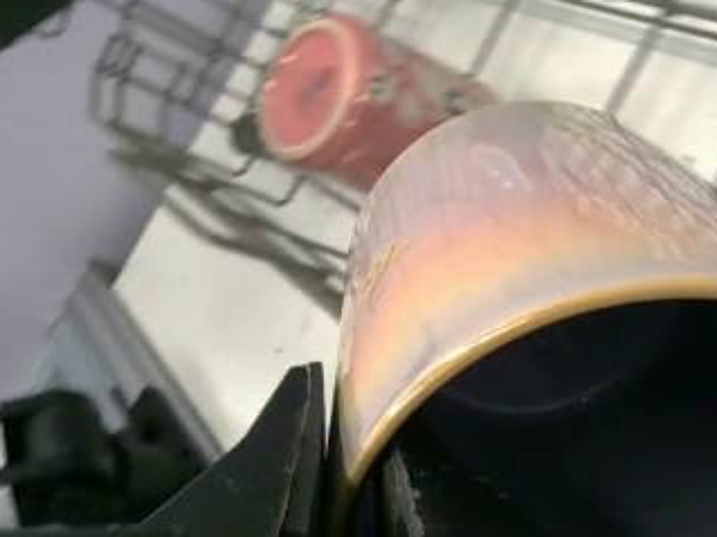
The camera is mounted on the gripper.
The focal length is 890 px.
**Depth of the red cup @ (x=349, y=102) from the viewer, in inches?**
16.9 inches

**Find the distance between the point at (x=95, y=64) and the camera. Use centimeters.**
77.2 centimeters

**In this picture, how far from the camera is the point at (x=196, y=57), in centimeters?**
81.3 centimeters

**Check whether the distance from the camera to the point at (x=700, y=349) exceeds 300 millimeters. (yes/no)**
no

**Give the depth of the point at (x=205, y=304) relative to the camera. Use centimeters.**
73.2 centimeters

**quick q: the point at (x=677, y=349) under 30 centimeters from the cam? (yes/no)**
yes

